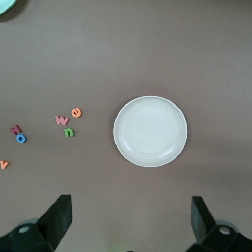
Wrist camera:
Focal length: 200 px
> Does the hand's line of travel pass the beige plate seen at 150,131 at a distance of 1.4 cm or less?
no
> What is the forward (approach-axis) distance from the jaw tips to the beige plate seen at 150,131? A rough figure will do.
about 40 cm
